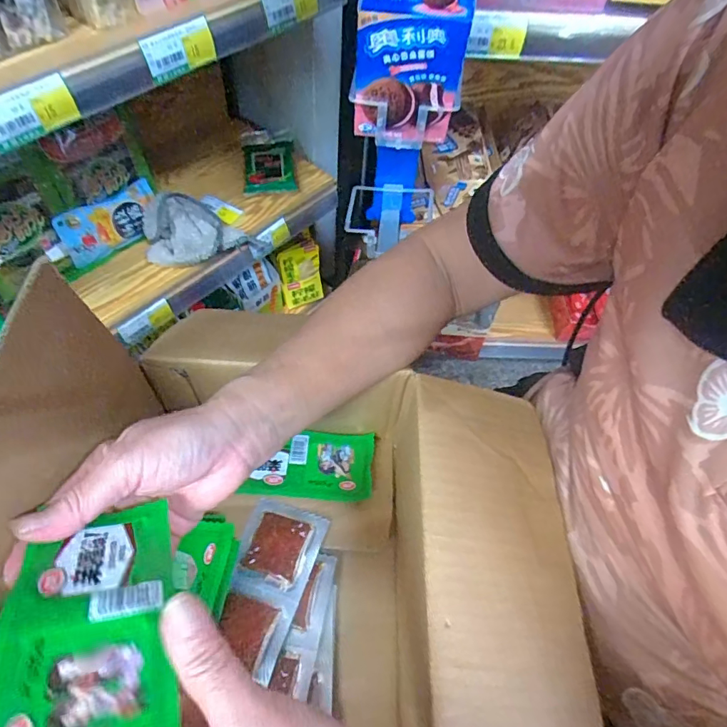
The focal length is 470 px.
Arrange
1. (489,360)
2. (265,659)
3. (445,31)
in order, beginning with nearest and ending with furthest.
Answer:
(265,659) → (445,31) → (489,360)

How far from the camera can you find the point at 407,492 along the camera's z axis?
0.415 metres

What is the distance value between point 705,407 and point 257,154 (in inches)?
30.48

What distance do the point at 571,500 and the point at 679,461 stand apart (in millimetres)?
142

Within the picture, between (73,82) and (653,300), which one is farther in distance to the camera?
(73,82)

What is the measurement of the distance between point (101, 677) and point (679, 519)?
0.261 metres

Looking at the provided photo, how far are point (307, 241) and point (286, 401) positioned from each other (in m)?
0.633

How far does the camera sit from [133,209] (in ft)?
2.209

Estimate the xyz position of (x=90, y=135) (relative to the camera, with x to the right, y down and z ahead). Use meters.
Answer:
(-0.348, -0.289, 0.591)

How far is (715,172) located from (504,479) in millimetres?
211

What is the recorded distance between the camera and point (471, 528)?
0.310 metres

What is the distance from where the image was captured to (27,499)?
0.238 metres

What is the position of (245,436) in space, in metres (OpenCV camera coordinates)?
(-0.072, 0.044, 0.280)

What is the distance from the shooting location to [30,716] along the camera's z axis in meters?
0.157

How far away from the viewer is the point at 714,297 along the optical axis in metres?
0.211

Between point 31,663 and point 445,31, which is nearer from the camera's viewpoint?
point 31,663

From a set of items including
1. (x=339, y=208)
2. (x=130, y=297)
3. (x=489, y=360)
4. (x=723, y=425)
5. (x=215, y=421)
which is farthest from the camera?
(x=489, y=360)

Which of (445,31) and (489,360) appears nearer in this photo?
(445,31)

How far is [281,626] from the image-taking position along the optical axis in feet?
1.136

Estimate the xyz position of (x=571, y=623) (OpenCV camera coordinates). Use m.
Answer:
(0.131, 0.167, 0.304)

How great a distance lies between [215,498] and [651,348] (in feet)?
0.819

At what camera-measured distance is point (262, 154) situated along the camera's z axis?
31.70 inches

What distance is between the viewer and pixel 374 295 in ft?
1.103
